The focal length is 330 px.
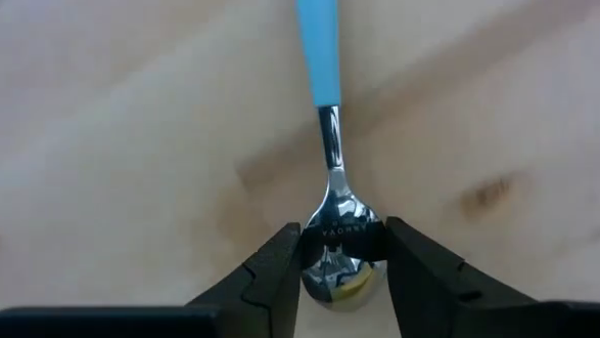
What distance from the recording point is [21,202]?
0.120 meters

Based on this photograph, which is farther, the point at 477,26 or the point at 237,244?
the point at 237,244

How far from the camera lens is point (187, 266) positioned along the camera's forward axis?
4.54 inches

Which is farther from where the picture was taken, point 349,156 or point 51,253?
point 51,253

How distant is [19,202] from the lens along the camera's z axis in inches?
4.72

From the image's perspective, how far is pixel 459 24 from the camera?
91 mm

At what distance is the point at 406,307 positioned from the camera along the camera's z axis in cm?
8.1

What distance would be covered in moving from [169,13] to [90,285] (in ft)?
0.326

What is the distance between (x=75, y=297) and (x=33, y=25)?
95mm

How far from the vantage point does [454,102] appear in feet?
0.309

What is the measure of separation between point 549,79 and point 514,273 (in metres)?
0.059

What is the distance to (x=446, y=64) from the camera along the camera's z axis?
9.3 centimetres

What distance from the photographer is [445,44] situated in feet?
0.302

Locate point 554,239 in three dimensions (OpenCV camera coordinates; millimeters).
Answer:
(77, 21, 97)

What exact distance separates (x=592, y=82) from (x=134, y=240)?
149 millimetres

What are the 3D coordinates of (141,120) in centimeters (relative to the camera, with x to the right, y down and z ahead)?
(-5.1, -1.6, 10.8)

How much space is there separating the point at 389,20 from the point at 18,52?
0.117 m

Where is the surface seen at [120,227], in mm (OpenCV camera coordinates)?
(-63, 21, 116)

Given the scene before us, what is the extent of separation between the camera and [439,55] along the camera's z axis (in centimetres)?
9.3

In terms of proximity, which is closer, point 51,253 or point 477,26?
point 477,26

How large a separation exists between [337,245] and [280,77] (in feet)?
0.172
